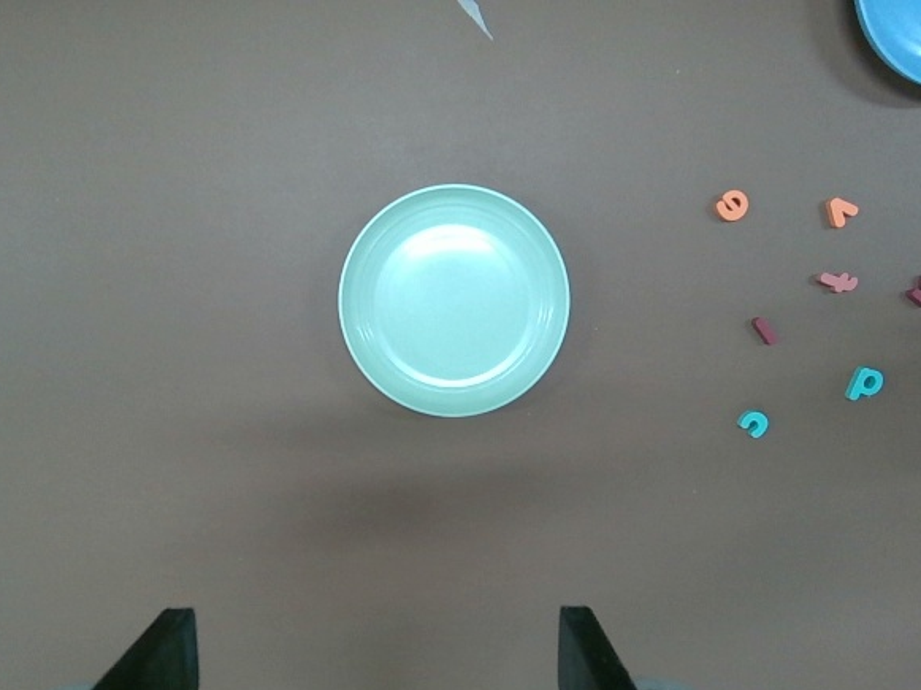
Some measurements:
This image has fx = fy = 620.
Robot, how far up or down in your own frame do you need to shift to line up with the green plate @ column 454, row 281?
=> up by 122 mm
Checking alignment with the green plate: does the arm go left or right?
=> right
how far forward must the claw go to be level with the green plate
=> 387 mm
